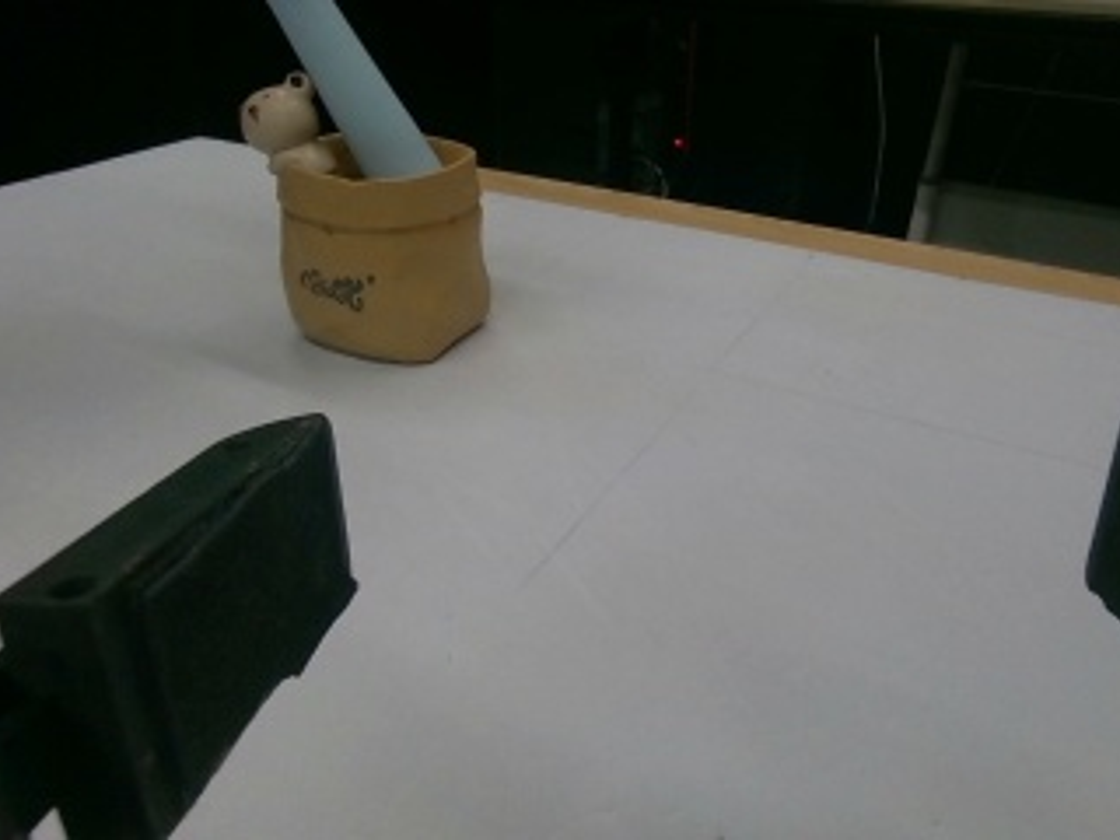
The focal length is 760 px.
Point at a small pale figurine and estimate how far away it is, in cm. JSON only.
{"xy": [281, 120], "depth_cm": 27.5}
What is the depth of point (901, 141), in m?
1.557
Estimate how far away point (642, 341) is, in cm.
33.4
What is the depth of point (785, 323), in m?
0.349
